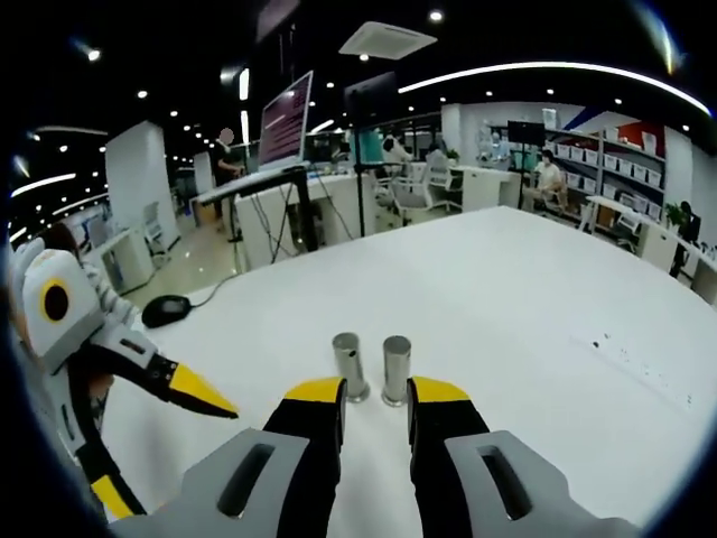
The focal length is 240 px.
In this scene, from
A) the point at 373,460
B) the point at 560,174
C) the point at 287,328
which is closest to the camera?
the point at 373,460

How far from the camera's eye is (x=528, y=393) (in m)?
0.158

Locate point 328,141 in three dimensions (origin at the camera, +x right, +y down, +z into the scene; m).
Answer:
(-0.898, -2.847, 4.489)

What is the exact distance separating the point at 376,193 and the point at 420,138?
427.9cm

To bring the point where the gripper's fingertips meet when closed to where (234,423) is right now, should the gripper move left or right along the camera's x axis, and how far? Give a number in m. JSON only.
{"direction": "left", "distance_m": 0.123}

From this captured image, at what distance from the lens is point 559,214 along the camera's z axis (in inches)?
119.58

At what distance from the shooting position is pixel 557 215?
3.064m

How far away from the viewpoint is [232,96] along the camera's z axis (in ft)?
9.812

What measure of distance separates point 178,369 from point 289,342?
0.481 ft

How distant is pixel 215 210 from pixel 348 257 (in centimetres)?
434.2

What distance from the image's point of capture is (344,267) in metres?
0.405

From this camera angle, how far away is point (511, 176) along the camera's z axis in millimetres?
2962

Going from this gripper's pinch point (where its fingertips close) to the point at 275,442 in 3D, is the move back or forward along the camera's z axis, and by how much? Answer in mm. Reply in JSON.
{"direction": "back", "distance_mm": 76}

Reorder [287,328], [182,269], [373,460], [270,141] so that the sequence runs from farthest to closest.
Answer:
[182,269] → [270,141] → [287,328] → [373,460]

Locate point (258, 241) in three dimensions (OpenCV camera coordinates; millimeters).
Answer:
(-878, -253, 1696)

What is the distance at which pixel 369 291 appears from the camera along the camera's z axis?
33.3 centimetres

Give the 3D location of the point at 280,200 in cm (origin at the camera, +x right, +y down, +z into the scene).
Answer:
(-68.9, -56.6, 166.5)

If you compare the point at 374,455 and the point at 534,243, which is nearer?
the point at 374,455

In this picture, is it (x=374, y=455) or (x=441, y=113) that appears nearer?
(x=374, y=455)

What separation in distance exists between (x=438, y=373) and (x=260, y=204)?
1.758 m

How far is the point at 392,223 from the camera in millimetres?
2732

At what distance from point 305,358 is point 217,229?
4533mm

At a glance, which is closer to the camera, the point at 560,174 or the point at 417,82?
the point at 560,174

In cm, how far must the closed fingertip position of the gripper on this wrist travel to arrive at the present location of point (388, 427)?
6.5

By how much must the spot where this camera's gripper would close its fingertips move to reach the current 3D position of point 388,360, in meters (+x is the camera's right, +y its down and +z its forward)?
(0.008, -0.003, 0.028)

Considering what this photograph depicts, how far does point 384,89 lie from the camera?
1315mm

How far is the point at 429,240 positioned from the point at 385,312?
26.3 centimetres
